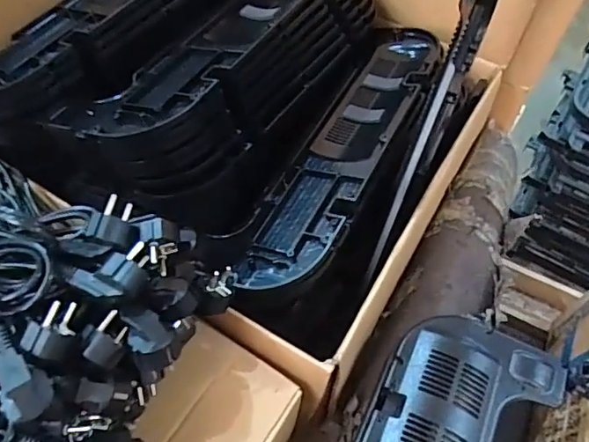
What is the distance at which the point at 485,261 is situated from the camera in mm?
654

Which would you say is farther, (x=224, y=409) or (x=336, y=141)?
(x=336, y=141)

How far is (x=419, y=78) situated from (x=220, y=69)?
0.908ft

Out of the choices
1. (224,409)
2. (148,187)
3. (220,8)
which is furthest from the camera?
(220,8)

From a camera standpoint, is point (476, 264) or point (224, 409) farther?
point (476, 264)

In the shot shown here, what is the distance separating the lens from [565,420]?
1.972 ft

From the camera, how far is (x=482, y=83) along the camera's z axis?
29.21 inches

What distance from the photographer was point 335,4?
27.43 inches

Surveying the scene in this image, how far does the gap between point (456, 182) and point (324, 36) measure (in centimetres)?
27.7

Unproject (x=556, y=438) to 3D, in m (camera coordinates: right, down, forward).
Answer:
(0.311, 0.258, 0.601)

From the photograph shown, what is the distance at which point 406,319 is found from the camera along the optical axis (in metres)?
0.596

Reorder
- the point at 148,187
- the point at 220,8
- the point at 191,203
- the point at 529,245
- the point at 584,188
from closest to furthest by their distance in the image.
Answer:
the point at 148,187
the point at 191,203
the point at 220,8
the point at 584,188
the point at 529,245

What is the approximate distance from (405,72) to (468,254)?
0.260 meters

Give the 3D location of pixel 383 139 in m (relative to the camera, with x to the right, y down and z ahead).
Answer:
(0.106, -0.097, 0.604)

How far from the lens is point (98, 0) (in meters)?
0.636

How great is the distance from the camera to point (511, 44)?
71.9 centimetres

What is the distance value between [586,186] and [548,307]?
2.104 feet

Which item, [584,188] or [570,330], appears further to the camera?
[584,188]

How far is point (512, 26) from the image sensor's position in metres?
0.697

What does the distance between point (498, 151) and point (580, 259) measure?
930 mm

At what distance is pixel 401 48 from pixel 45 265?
53.7 cm

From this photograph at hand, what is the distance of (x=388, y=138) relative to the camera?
60.2 cm

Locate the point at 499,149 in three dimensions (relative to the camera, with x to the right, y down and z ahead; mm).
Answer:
(310, -108, 766)
